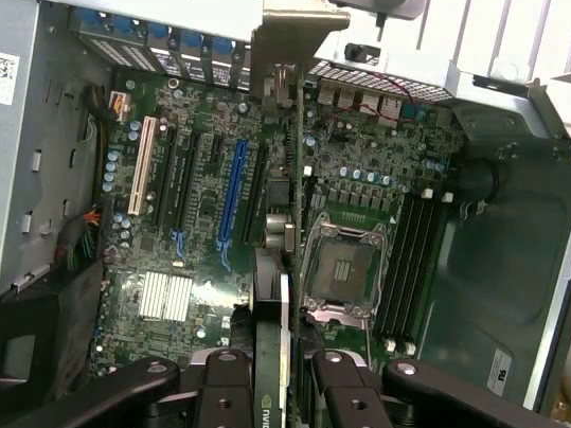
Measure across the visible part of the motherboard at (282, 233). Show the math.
Real size ≈ 31.0 cm
Edge pixels: (102, 222), (437, 244)
Apparent size = √((437 − 102)² + (244 − 222)²) = 336 px
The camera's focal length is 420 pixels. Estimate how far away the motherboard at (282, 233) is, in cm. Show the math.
Depth = focal length × real size ÷ apparent size = 420 × 31.0 ÷ 336 = 38.8 cm
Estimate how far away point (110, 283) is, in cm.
37.9
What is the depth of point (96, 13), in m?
0.243
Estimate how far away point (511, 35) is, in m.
0.405
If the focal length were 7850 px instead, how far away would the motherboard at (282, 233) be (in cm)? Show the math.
Depth = focal length × real size ÷ apparent size = 7850 × 31.0 ÷ 336 = 724.3 cm
